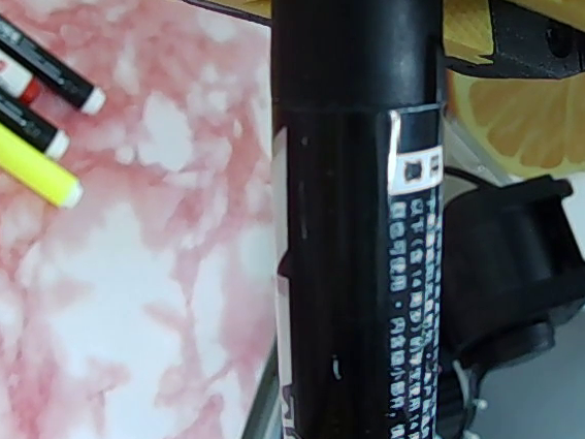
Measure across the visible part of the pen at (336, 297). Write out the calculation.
Real span ~ 1.4 cm
Endpoints: (280, 297), (440, 297)
Span in the image = 440 - 280 = 160 px
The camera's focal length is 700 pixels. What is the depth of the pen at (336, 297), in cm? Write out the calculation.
Depth = focal length * real span / span in the image = 700 * 1.4 / 160 = 6.1 cm
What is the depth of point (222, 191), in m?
0.39
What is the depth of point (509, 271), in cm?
31.8
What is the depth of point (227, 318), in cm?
34.7
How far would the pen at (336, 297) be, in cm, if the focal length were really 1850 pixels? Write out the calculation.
Depth = focal length * real span / span in the image = 1850 * 1.4 / 160 = 16.2 cm
